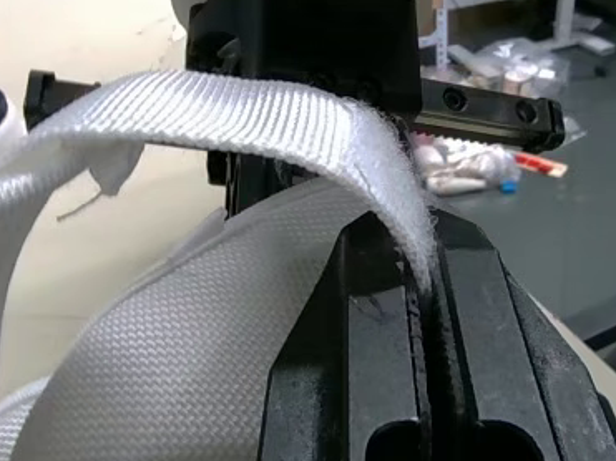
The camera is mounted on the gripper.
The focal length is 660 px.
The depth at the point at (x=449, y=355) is 3 inches.
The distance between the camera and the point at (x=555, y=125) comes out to 6 inches.
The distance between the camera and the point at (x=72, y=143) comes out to 3 inches.
